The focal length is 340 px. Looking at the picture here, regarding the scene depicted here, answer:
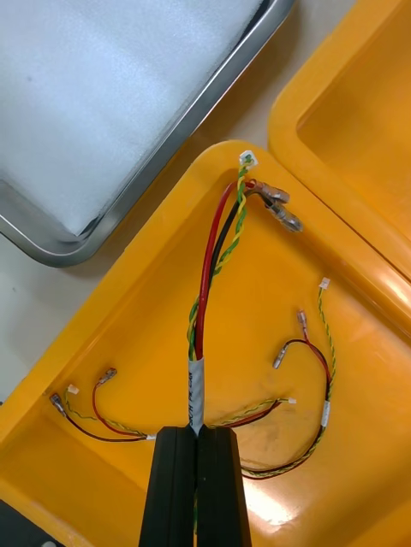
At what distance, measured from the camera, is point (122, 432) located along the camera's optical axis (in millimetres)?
301

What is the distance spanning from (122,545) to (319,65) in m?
0.360

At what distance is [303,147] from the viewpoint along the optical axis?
177 millimetres

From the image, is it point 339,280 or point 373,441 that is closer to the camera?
point 339,280

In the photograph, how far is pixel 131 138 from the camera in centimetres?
24.1

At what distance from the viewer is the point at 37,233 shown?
0.811 ft

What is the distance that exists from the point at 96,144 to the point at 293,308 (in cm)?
19.2

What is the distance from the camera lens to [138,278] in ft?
0.666

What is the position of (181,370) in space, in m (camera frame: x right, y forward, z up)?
(-0.014, 0.283, -0.082)

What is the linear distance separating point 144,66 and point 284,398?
10.83 inches

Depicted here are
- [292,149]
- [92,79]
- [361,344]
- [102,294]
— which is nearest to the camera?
[292,149]

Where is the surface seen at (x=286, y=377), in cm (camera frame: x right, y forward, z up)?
(7.2, 27.6, -8.5)

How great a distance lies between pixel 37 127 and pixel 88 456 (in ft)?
0.921

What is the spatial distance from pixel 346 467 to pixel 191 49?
1.163ft

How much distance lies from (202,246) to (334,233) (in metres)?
0.102

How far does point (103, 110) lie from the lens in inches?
9.40

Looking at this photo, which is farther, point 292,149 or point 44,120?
point 44,120

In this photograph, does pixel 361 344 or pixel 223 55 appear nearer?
pixel 223 55

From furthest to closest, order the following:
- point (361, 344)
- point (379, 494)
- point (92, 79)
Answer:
1. point (379, 494)
2. point (361, 344)
3. point (92, 79)

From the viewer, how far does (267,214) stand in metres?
0.249

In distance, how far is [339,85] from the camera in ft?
0.740

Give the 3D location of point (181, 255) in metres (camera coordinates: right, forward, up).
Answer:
(-0.013, 0.261, 0.014)

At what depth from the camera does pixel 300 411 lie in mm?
283
